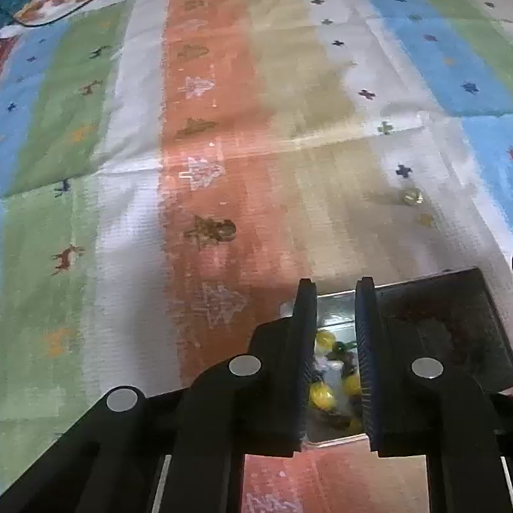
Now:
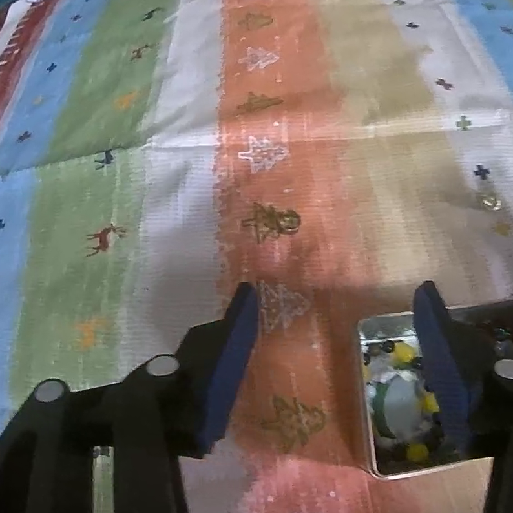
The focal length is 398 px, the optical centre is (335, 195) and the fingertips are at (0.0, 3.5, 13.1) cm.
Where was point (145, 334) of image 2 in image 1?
[104, 338]
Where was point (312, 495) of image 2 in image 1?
[263, 476]
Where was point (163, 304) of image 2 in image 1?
[119, 311]
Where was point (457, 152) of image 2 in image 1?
[379, 155]
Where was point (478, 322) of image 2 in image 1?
[401, 310]
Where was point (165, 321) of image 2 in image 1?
[121, 325]
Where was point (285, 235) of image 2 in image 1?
[223, 242]
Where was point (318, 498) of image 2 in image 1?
[269, 478]
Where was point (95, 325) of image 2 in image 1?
[62, 335]
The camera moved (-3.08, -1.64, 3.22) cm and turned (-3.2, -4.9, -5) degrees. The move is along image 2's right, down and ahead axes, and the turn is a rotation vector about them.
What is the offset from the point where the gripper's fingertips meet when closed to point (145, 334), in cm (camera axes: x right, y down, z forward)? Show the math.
Match in image 1: (104, 338)
Lens distortion: too large to triangulate
Depth: about 24.5 cm
Right of the camera: about -13.4 cm
Down from the camera: about 9.8 cm
From the fingertips = (right, down, depth) - fingertips = (-13.4, 9.8, 24.5) - (0.0, 3.5, 13.1) = (-13.4, 6.3, 11.4) cm
Would the fingertips close on that exact spot? no
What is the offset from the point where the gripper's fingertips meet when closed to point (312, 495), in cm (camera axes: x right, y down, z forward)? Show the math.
Match in image 1: (263, 476)
Lens distortion: too large to triangulate
Depth: about 19.6 cm
Right of the camera: about -1.4 cm
Down from the camera: about 18.7 cm
From the fingertips = (right, down, depth) - fingertips = (-1.4, 18.7, 19.6) - (0.0, 3.5, 13.1) = (-1.4, 15.2, 6.5) cm
Would the fingertips close on that exact spot? no
